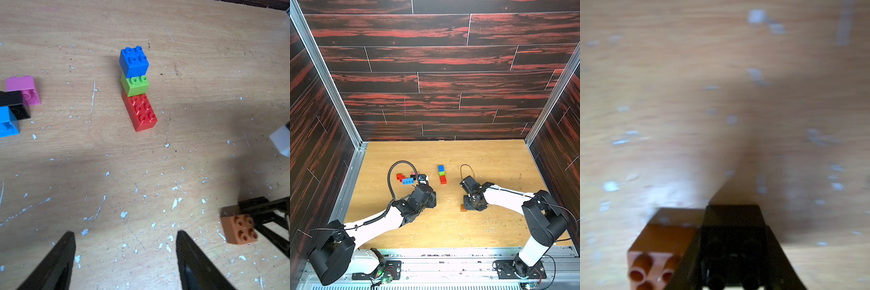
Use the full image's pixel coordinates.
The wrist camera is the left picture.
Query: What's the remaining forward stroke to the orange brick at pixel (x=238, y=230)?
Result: 8.0cm
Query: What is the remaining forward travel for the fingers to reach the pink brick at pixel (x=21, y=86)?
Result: 14.9cm
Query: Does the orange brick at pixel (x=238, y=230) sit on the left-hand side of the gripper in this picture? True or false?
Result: False
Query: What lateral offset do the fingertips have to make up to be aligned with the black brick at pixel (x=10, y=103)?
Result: Left by 13.1cm
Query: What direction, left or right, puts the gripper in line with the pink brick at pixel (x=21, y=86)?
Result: Left
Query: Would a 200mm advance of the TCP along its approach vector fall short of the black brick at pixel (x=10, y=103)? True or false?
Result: False
